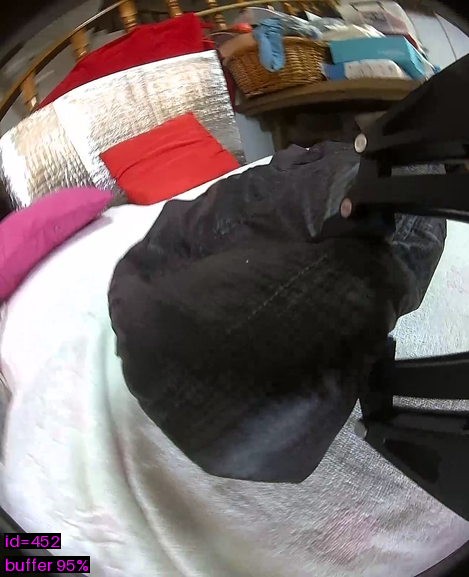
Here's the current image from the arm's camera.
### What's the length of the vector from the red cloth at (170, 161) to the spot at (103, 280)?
50.4cm

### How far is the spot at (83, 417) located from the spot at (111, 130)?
89.3cm

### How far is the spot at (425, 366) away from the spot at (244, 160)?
112.1cm

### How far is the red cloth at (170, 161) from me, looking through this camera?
61.1cm

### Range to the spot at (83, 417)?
12.8cm

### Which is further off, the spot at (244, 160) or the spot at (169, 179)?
The spot at (244, 160)

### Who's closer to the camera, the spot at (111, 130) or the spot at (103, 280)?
The spot at (103, 280)

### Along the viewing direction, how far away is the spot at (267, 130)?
94.3cm

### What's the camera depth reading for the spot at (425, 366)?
4.4cm

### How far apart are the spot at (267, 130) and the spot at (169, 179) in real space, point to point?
70.1cm

